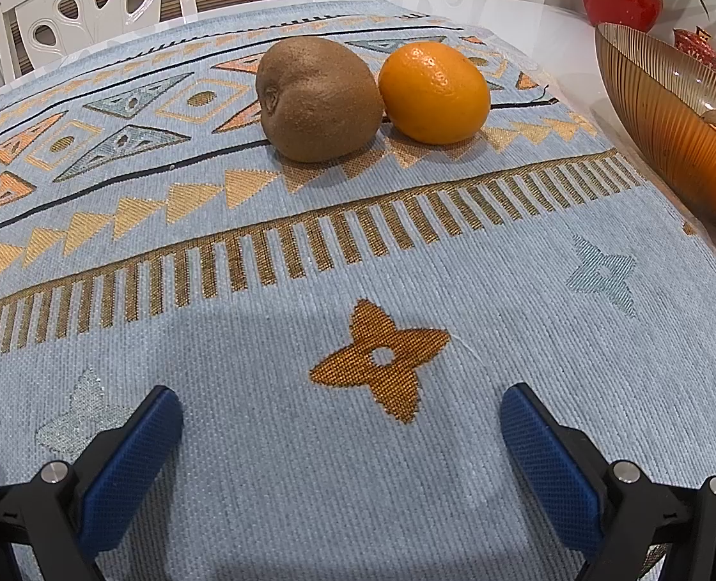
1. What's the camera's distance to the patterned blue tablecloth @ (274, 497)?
9.5 cm
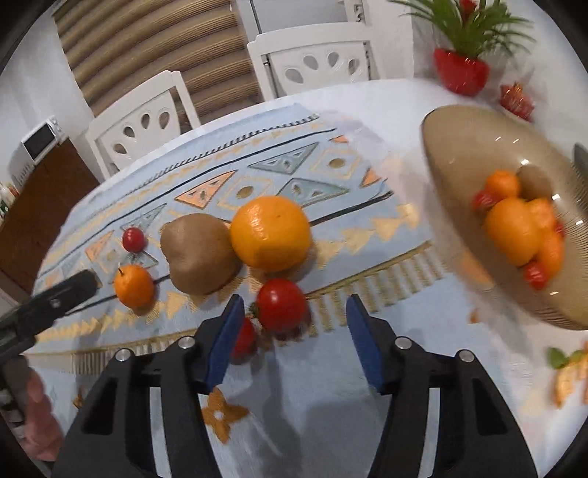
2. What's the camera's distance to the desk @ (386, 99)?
35.4 cm
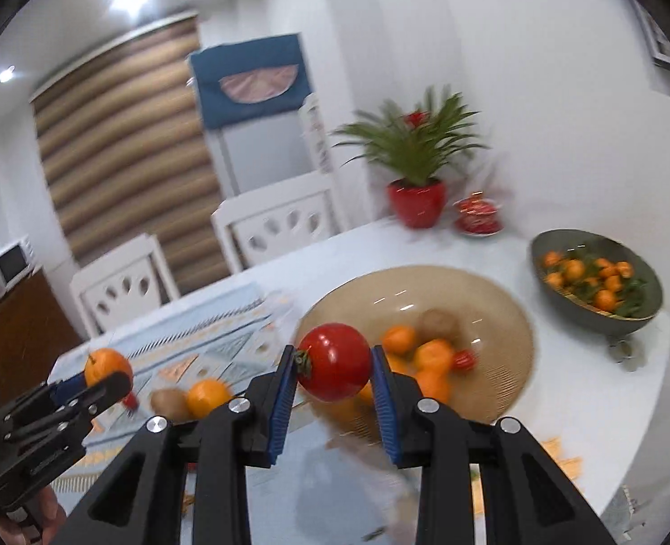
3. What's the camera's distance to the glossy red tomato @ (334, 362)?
11.5 cm
